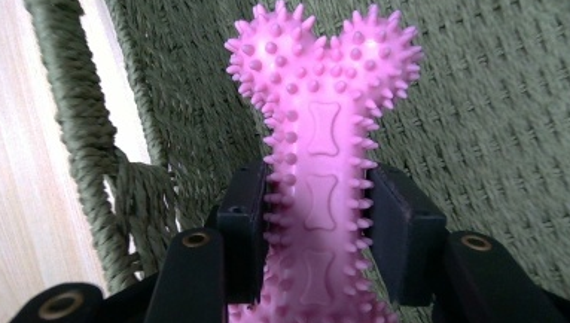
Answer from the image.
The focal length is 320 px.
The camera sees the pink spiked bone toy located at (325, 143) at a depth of 0.078 meters.
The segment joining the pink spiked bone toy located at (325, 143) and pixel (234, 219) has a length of 0.028 meters.
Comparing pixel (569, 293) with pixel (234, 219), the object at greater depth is pixel (569, 293).
